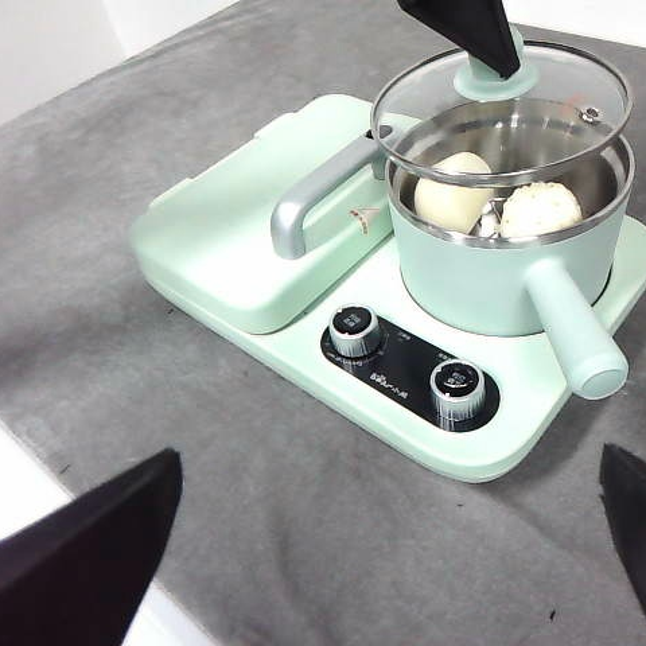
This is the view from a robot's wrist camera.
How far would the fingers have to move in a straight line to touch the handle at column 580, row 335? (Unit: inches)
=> Approximately 8.6 inches.
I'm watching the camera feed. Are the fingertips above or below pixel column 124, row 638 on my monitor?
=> Above.
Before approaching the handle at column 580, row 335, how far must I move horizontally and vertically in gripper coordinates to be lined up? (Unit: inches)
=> Right 3.9 inches; down 1.9 inches.
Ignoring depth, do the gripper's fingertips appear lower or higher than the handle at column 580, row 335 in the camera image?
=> Lower.
